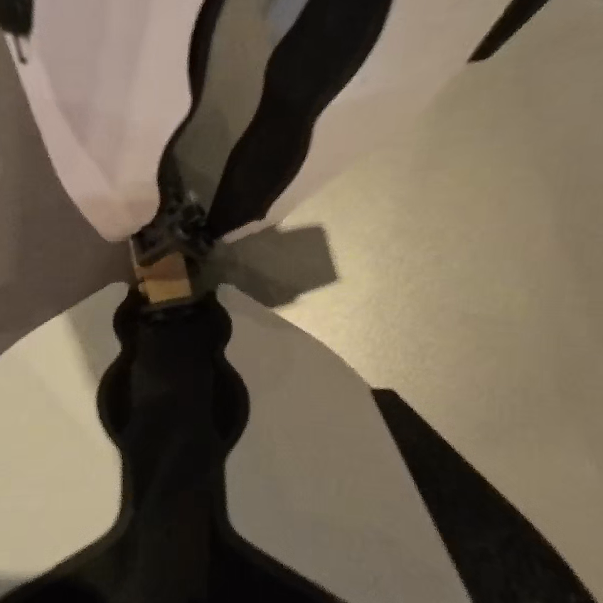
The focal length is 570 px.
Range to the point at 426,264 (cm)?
16.5
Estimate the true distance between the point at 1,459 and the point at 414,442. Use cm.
6.0
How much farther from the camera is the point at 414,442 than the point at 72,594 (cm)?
2.8
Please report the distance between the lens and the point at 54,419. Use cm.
8.0
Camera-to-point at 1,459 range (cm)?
7.2
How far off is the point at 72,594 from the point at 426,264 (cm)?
12.5
